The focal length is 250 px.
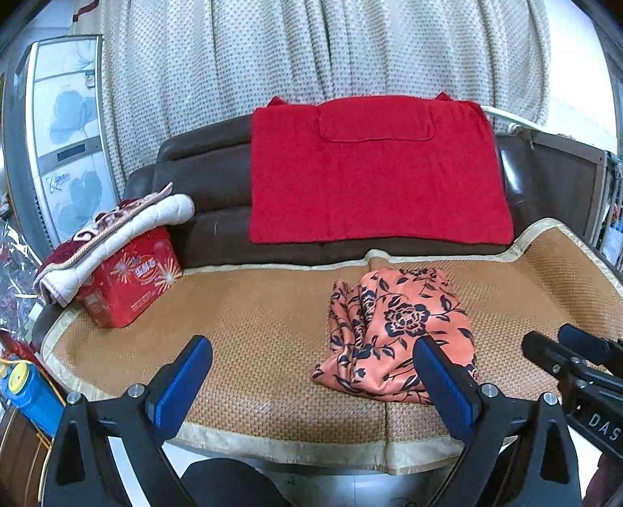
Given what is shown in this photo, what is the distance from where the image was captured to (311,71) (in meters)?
0.864

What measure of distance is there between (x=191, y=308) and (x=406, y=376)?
0.517m

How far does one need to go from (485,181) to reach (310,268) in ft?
2.174

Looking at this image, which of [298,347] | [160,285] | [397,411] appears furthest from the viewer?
[160,285]

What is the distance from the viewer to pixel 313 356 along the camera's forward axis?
418 millimetres

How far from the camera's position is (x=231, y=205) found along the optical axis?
829mm

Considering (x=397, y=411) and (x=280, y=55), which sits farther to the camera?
(x=280, y=55)

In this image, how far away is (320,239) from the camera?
2.444 ft

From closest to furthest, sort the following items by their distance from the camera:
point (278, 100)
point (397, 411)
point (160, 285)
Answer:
point (397, 411) < point (160, 285) < point (278, 100)

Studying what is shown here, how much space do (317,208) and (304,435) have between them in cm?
60.8

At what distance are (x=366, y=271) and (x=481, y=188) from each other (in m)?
0.504

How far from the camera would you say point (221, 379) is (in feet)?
1.237

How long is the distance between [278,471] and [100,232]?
73.9cm

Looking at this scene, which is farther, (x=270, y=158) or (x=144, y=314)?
(x=270, y=158)

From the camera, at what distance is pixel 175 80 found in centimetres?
85.5

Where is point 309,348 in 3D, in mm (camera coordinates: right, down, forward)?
(-3, 173, 435)

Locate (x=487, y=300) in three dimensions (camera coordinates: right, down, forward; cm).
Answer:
(40.0, 10.1, 45.9)

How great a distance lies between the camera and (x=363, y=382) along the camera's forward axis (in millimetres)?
278

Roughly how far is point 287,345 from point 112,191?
1.308m

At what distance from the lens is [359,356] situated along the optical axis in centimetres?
30.1

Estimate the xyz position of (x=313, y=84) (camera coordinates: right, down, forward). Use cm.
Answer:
(1.1, -72.1, 89.6)

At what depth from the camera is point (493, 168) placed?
67.9 centimetres
